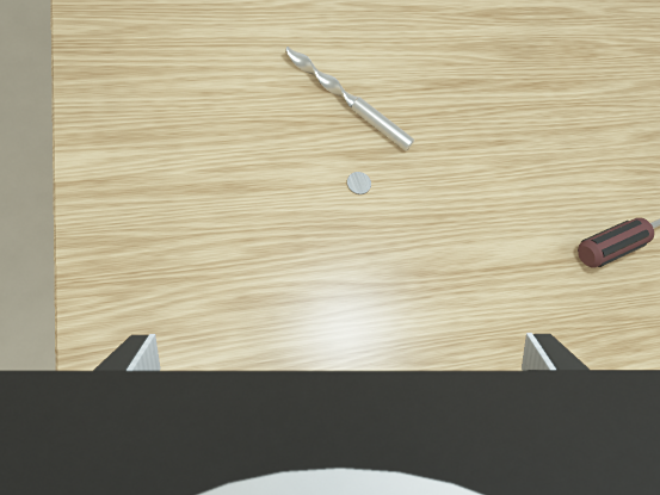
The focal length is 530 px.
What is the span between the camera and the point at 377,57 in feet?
1.508

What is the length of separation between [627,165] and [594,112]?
2.20 inches

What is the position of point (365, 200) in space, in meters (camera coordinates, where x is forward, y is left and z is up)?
(0.408, -0.028, 0.036)

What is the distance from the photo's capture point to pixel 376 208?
408mm

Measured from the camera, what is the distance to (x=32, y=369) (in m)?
0.921

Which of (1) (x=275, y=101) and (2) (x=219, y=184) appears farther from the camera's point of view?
(1) (x=275, y=101)

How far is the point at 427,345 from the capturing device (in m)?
0.376

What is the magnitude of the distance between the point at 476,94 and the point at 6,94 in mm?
1025

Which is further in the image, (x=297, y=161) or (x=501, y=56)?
(x=501, y=56)

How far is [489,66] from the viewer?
0.479m

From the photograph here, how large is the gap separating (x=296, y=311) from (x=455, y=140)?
0.655 feet

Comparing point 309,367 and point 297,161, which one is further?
point 297,161

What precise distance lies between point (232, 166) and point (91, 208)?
103 mm

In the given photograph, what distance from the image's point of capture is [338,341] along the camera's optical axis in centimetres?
36.6

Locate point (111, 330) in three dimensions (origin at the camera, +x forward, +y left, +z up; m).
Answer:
(0.342, 0.141, -0.054)

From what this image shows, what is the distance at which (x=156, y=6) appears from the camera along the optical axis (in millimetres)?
438

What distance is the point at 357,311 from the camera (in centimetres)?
37.6
